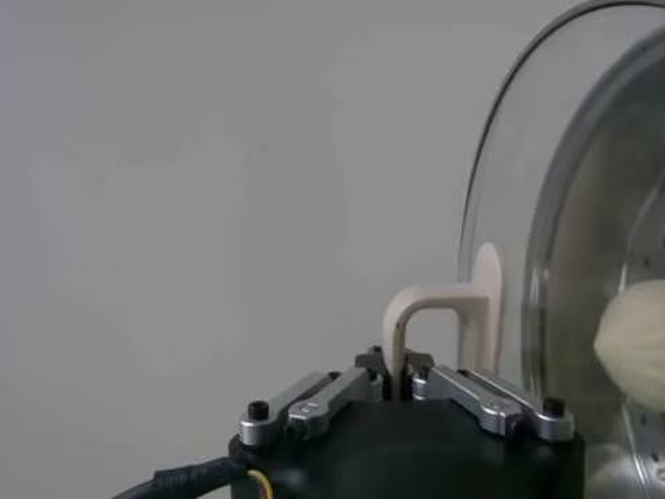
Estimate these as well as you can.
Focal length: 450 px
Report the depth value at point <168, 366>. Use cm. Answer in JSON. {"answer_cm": 55.3}
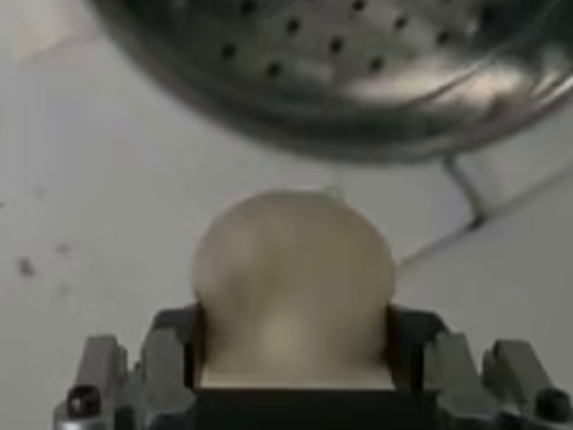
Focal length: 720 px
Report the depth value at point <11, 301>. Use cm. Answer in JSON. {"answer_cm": 52.5}
